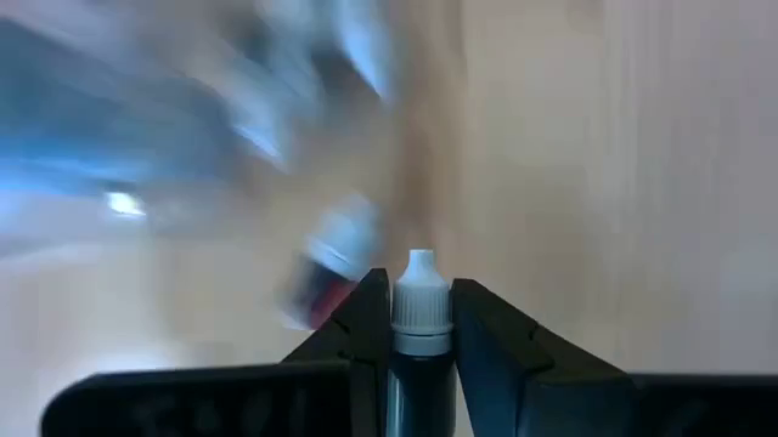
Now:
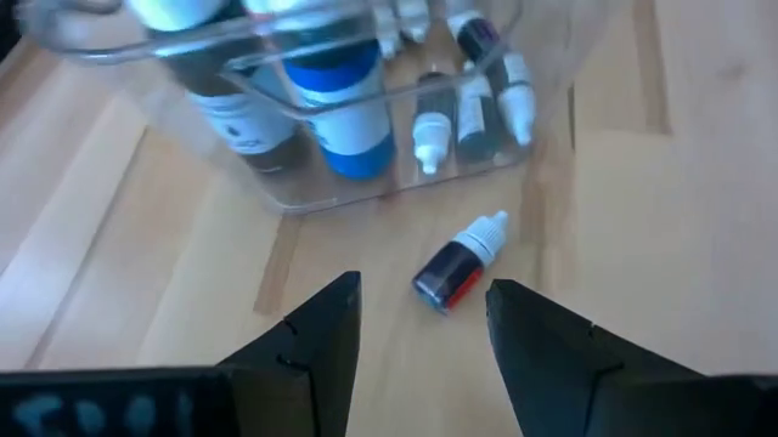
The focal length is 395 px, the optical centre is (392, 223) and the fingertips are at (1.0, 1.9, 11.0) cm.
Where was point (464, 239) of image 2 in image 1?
[320, 255]
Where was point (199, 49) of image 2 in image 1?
out of view
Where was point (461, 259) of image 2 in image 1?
[321, 282]
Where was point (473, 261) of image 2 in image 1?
[334, 282]
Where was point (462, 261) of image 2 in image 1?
[322, 284]
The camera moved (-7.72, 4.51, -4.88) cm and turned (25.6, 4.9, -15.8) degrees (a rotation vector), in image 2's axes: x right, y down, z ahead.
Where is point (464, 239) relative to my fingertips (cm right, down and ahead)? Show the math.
In image 1: (320, 255)
Lens distortion: small
Without the rotation = (320, 255) rotated by (-25.6, -4.9, 15.8) degrees = (237, 422)
Shift in x = 237 − 464 = -227 px
Pixels from centre = 237 − 392 = -155 px
Depth = (focal length × move right − pixels from centre × move ahead) / shift = (395 × (-7.72) − (-155) × (-4.88)) / (-227) = (-3049.4 − 756.4) / (-227) = -3805.8 / (-227) = 16.8 cm
Right of the camera = (x − centre x) × depth / focal length = (464 − 392) × 16.8 / 395 = 3.1 cm
Down from the camera = (y − centre y) × depth / focal length = (239 − 223) × 16.8 / 395 = 0.7 cm
Offset = (right, down, depth) − fingertips = (3.1, 0.7, 16.8) − (1.0, 1.9, 11.0) = (2.1, -1.2, 5.8) cm
Would closing now pinch that exact spot? no
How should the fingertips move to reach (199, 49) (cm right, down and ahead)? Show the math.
In image 1: out of view, so can't triangulate
Depth by eye ≈ 12.0 cm
Right of the camera = (x − centre x) × depth / focal length = (199 − 392) × 12.0 / 395 = -5.9 cm
Down from the camera = (y − centre y) × depth / focal length = (49 − 223) × 12.0 / 395 = -5.3 cm
Offset = (right, down, depth) − fingertips = (-5.9, -5.3, 12.0) − (1.0, 1.9, 11.0) = (-6.9, -7.2, 1.0) cm
Would closing now pinch that exact spot? no
